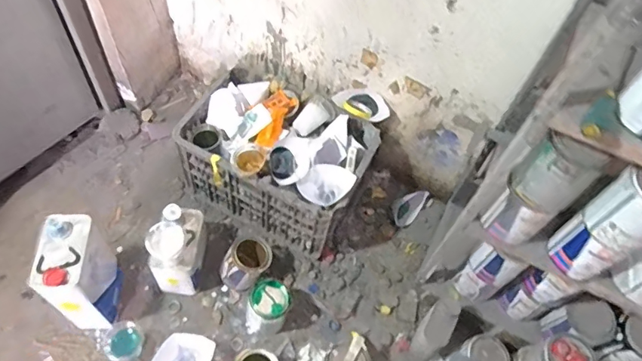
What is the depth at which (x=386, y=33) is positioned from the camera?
117.0cm

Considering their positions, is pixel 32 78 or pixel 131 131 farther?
pixel 131 131

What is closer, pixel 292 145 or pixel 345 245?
pixel 292 145

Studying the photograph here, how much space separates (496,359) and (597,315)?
24.3cm

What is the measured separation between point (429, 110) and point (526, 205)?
488mm

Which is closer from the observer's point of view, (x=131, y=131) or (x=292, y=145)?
(x=292, y=145)

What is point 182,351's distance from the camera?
1122 millimetres

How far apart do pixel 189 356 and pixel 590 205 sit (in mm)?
901

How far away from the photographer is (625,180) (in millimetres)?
770

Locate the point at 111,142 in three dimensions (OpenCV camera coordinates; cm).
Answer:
(-67.3, -12.2, 152.1)

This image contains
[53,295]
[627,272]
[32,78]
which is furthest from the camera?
[32,78]

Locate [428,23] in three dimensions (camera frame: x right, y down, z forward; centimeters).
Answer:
(23.4, -34.1, 108.1)

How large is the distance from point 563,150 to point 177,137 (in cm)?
91.7

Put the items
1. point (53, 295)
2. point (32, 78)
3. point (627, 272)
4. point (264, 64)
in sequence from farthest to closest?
point (264, 64) → point (32, 78) → point (53, 295) → point (627, 272)

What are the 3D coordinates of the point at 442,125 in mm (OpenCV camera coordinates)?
(322, -145, 1312)

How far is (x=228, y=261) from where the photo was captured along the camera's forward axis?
4.072ft

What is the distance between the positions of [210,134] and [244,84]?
6.73 inches

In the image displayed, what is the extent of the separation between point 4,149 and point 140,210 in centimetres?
38.9

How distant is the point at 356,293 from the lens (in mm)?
1361

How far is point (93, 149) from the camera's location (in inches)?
59.30

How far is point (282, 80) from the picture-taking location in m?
1.448

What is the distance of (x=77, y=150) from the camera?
1.495 meters

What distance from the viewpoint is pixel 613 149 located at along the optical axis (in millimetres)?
695
